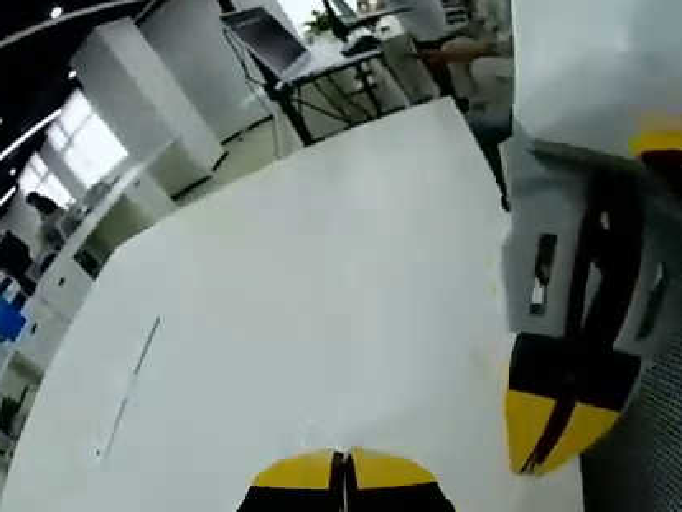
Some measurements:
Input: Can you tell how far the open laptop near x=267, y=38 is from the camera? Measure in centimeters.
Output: Approximately 80.6 centimeters.
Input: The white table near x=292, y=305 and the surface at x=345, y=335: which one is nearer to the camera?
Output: The surface at x=345, y=335.
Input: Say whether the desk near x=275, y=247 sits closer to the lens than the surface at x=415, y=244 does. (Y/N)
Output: N.
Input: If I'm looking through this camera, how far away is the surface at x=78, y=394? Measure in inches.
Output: Approximately 21.2 inches.
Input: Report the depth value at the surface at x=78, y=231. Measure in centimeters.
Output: Approximately 259.9 centimeters.
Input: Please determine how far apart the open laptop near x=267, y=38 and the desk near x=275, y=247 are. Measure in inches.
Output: Approximately 25.6 inches.
